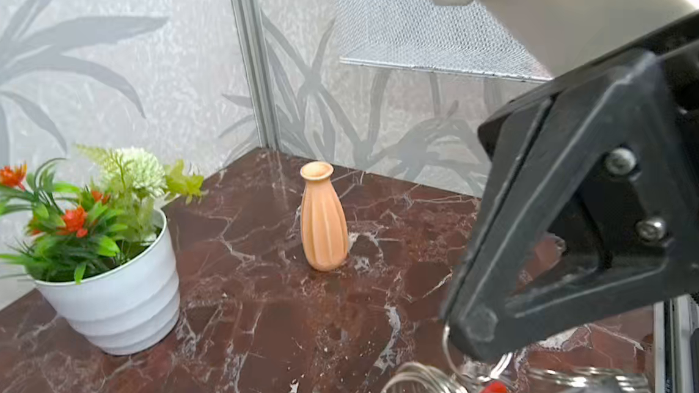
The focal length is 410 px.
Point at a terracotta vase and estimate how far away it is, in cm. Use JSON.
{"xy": [322, 214], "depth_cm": 49.3}
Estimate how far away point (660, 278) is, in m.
0.119
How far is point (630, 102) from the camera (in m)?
0.110
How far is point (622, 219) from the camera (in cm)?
12.2
